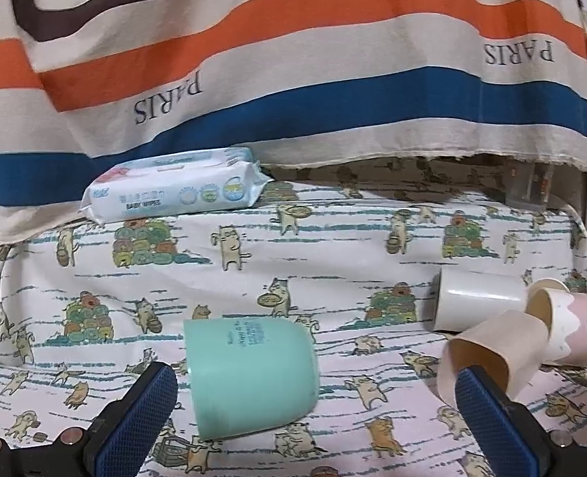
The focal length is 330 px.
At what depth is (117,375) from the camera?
0.291 m

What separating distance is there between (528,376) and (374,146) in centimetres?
32.0

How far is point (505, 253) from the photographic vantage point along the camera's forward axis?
1.379 feet

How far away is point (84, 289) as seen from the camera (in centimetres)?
33.8

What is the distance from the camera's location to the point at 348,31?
357 millimetres

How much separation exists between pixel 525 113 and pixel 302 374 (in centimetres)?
46.1

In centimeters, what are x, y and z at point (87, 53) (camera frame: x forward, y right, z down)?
(30.5, -25.6, -23.4)

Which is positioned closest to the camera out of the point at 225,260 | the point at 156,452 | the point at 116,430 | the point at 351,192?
the point at 116,430

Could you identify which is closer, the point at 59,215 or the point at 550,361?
the point at 550,361

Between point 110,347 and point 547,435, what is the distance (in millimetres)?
421

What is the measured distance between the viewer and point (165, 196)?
33.6 centimetres

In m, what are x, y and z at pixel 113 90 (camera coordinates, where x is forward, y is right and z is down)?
(0.357, -0.236, -0.197)

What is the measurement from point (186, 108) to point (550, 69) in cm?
50.6

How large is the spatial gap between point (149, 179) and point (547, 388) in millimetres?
468

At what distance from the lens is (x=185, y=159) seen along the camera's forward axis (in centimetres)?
37.2

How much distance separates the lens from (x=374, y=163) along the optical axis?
53.4 centimetres

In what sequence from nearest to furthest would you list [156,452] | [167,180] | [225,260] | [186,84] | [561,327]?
[156,452] < [561,327] < [167,180] < [225,260] < [186,84]

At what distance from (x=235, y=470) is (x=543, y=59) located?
0.581m

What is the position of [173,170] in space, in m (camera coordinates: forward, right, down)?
(0.345, -0.132, -0.077)

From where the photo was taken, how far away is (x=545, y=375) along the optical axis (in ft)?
0.820

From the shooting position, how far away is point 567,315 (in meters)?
0.237

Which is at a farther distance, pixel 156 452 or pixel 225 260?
pixel 225 260

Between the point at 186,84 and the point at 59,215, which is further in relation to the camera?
the point at 186,84
